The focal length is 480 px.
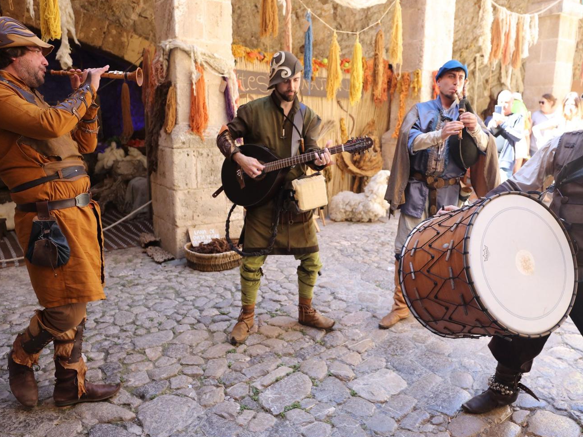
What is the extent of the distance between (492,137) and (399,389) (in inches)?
72.5

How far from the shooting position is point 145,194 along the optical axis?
7616 millimetres

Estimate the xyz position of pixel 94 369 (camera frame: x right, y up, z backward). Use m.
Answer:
(-1.20, -0.93, -3.08)

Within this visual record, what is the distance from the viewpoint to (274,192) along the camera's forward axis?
3.31 meters

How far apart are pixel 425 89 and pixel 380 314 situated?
4.24 meters

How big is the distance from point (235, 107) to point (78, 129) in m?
2.72

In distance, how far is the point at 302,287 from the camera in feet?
11.8

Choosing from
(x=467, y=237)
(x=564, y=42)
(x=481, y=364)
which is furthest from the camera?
(x=564, y=42)

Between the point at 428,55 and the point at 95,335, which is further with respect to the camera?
the point at 428,55

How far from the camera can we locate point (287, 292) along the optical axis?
434cm

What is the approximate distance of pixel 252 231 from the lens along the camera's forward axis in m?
3.34

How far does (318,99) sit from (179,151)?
3047 mm

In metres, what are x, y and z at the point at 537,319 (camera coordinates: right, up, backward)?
(1.05, -0.43, -1.99)

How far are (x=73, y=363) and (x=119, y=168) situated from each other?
21.2ft

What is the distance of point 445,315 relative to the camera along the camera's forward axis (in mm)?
2166

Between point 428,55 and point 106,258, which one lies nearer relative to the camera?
point 106,258

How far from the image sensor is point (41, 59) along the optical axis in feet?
7.96

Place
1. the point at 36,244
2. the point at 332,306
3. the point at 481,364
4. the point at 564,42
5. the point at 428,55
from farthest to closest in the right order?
1. the point at 564,42
2. the point at 428,55
3. the point at 332,306
4. the point at 481,364
5. the point at 36,244

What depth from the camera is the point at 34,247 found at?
2.34 m

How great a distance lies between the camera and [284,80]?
123 inches

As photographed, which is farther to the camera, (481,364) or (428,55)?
(428,55)

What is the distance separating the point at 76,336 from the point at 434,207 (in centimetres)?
240

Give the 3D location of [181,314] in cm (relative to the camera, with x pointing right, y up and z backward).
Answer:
(-86, -76, -391)
